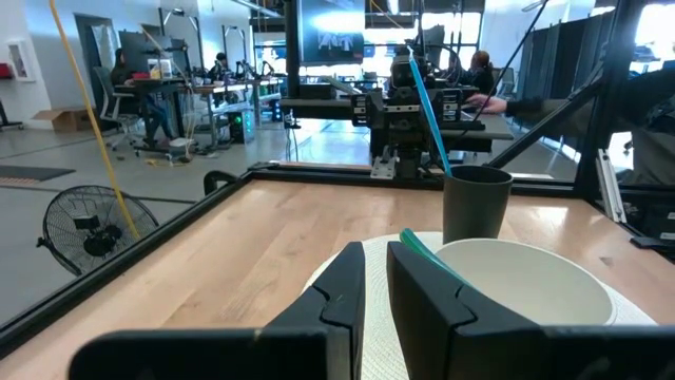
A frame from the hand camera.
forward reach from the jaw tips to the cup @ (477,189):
26 cm
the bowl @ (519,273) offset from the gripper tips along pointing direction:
21 cm
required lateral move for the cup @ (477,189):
right
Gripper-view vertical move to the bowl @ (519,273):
down
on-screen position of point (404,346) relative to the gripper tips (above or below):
below
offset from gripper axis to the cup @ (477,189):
right 14 cm, down 7 cm
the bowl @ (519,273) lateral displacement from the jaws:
right 17 cm
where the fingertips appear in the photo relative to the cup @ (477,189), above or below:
below
